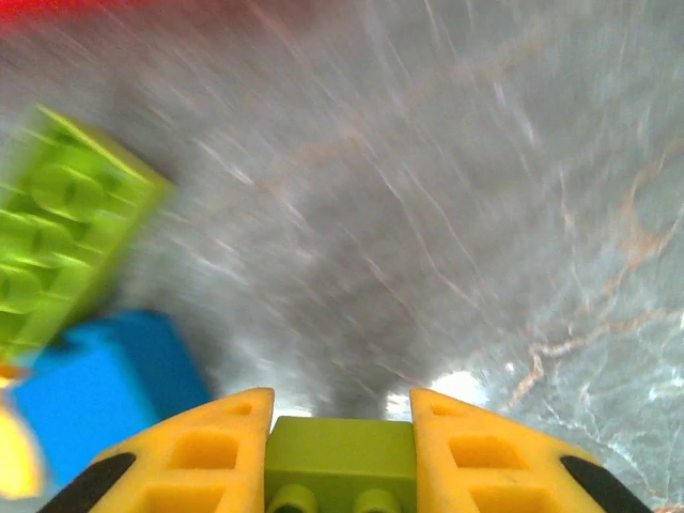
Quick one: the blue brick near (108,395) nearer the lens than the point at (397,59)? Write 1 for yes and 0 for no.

1

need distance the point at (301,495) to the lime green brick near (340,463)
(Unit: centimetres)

0.9 cm.

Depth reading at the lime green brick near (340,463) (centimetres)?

7.5 cm.

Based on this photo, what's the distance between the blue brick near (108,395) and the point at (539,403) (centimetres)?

12.6 cm.

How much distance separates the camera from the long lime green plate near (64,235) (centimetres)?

11.2 cm.

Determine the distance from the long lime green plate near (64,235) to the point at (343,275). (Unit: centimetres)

7.9 cm.

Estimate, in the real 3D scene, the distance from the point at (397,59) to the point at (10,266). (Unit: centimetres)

12.5 cm.

